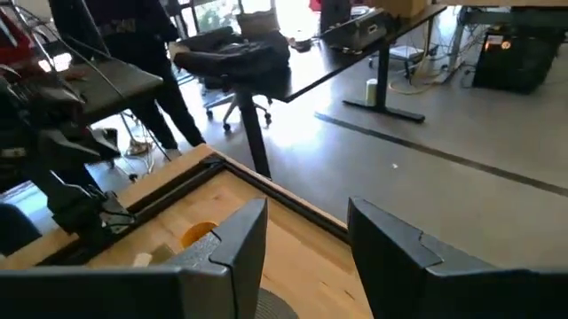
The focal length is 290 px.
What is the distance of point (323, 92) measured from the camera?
3.025 metres

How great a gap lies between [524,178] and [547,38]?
137.3 cm

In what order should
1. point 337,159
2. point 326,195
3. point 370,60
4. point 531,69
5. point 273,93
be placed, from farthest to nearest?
point 370,60
point 531,69
point 337,159
point 326,195
point 273,93

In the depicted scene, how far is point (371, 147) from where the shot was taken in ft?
7.072

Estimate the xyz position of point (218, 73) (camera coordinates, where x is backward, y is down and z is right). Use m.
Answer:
(-1.281, -0.382, -0.290)

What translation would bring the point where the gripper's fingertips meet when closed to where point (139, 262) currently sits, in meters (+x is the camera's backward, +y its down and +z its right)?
(-0.522, 0.210, -0.329)

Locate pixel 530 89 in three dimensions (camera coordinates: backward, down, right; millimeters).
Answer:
(-2462, -610, 2128)

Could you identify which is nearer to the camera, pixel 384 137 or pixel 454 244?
pixel 454 244

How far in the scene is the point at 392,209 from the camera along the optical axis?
1.659 m

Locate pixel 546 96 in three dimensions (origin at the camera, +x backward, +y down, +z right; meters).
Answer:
(-2.387, -0.531, 2.196)

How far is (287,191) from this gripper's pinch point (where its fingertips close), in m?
0.646

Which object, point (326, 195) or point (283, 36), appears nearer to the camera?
point (283, 36)

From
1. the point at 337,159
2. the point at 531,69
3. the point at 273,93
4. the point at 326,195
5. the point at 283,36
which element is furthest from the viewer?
the point at 531,69

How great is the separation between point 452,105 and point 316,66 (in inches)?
69.71

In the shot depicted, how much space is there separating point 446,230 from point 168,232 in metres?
1.398

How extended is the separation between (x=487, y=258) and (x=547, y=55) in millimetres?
1987

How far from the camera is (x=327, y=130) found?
7.983ft

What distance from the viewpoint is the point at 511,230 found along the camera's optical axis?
1.442m

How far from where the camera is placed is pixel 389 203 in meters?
1.705

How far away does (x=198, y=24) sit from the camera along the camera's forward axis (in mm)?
3476

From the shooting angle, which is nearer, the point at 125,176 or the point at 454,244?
the point at 454,244

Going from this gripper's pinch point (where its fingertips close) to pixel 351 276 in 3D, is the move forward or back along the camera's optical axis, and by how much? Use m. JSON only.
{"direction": "forward", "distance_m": 0.440}

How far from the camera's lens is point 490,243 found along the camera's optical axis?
1406 millimetres

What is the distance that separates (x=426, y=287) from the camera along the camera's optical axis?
58mm

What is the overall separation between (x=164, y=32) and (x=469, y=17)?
2.639 m

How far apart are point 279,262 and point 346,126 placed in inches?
78.25

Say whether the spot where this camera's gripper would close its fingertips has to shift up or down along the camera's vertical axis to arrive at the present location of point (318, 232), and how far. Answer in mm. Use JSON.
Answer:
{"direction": "down", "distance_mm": 144}
